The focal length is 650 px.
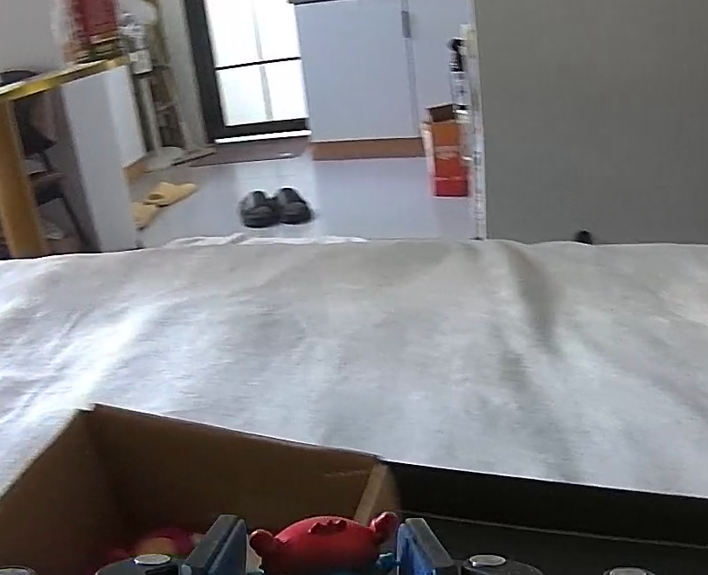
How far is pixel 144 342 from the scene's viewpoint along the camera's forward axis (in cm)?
54.7

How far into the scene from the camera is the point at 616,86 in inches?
51.65

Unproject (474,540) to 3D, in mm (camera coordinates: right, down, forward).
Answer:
(60, 122, 297)

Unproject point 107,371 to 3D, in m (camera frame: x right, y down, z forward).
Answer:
(-0.202, 0.066, 0.505)

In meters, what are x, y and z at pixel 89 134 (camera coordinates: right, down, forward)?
(-0.721, -0.442, 1.669)

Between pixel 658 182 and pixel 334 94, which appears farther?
pixel 334 94

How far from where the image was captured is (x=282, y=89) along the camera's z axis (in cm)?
305.2

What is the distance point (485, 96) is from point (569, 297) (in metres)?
0.97

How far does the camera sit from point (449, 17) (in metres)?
2.33

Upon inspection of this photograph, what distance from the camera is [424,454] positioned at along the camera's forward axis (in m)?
0.38

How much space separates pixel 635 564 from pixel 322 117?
2.53m

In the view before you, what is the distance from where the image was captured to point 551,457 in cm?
36.2

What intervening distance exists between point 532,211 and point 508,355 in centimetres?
108.5

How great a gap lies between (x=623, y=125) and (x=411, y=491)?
127.1 cm

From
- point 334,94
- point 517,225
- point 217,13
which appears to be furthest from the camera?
point 217,13

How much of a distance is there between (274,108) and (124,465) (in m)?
3.01

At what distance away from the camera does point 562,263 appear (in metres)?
0.59

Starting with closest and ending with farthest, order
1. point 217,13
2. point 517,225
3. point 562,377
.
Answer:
point 562,377 → point 517,225 → point 217,13

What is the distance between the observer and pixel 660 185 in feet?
4.53

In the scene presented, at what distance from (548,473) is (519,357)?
12.4cm

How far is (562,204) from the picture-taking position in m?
1.46

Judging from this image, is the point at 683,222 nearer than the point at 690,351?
No

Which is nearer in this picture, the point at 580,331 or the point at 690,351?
the point at 690,351
